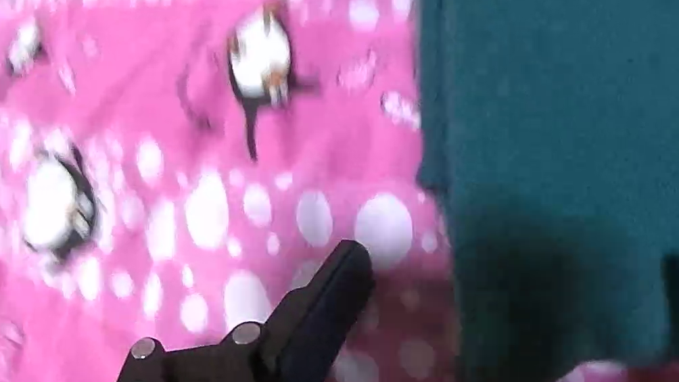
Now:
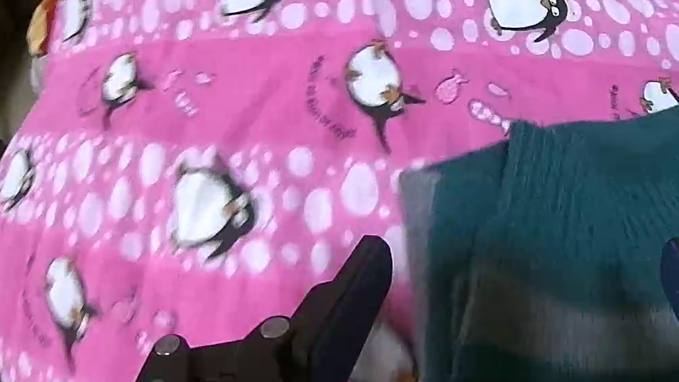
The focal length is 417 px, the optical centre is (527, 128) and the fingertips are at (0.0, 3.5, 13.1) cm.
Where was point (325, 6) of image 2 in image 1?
out of view
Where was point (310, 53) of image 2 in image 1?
[196, 21]
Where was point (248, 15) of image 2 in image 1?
out of view
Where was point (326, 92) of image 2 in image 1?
[201, 69]
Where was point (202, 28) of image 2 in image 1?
out of view
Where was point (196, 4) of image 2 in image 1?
out of view
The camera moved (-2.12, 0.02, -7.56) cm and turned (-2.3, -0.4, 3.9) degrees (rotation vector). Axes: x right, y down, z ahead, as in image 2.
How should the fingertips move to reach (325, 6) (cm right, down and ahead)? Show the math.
Match in image 1: out of view, so can't triangulate
Depth by eye ≈ 21.2 cm
Right of the camera ≈ -11.6 cm
Down from the camera ≈ -7.0 cm
From the fingertips = (right, down, depth) − fingertips = (-11.6, -7.0, 21.2) − (0.0, 3.5, 13.1) = (-11.6, -10.5, 8.1) cm
If I closed now, would that point be between the fingertips? no
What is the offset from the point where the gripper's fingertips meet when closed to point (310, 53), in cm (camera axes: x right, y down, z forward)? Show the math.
Match in image 1: (196, 21)
Lens distortion: too large to triangulate
Depth by eye ≈ 20.5 cm
Right of the camera ≈ -11.9 cm
Down from the camera ≈ -4.1 cm
From the fingertips = (right, down, depth) − fingertips = (-11.9, -4.1, 20.5) − (0.0, 3.5, 13.1) = (-11.9, -7.6, 7.4) cm
If I closed now, would that point be between the fingertips? no
